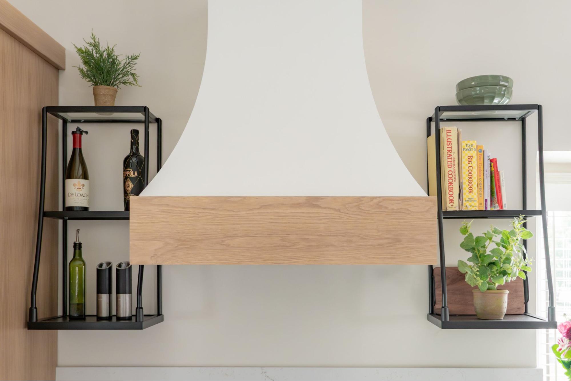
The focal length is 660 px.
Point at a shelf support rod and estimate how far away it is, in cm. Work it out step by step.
Position in the image: (544, 212)
Endpoints: (539, 104), (551, 320)
Apparent size = sqrt((551 - 539)^2 + (320 - 104)^2) = 216 px
True size: about 78.0 cm
Depth = focal length * true size / apparent size = 660 * 78.0 / 216 = 238.3 cm
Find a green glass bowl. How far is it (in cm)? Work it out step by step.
Position in the image: (484, 95)
Endpoints: (456, 97), (511, 94)
Apparent size = sqrt((511 - 456)^2 + (97 - 94)^2) = 55 px
True size: about 20.0 cm
Depth = focal length * true size / apparent size = 660 * 20.0 / 55 = 240.0 cm
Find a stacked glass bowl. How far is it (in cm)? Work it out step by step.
Position in the image: (485, 90)
Endpoints: (456, 92), (511, 88)
Apparent size = sqrt((511 - 456)^2 + (92 - 88)^2) = 55 px
True size: about 20.0 cm
Depth = focal length * true size / apparent size = 660 * 20.0 / 55 = 240.0 cm
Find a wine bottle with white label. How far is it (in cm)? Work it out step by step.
Position in the image: (77, 176)
Endpoints: (76, 210), (78, 127)
Apparent size = sqrt((78 - 76)^2 + (210 - 127)^2) = 83 px
True size: about 30.8 cm
Depth = focal length * true size / apparent size = 660 * 30.8 / 83 = 244.9 cm
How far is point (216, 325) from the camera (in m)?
2.540
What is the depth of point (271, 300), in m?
2.550
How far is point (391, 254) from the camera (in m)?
2.041
